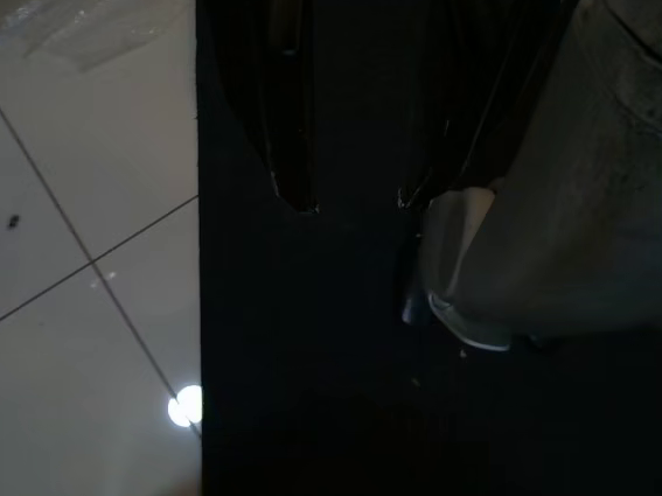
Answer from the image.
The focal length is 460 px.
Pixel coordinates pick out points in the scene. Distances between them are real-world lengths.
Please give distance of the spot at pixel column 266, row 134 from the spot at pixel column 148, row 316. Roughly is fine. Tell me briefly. I get 0.60 m.
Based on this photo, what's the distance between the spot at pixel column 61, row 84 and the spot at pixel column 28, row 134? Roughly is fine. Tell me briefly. I'd say 0.09 m.
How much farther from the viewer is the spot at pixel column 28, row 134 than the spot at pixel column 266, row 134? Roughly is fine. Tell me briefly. Roughly 0.57 m farther from the camera.
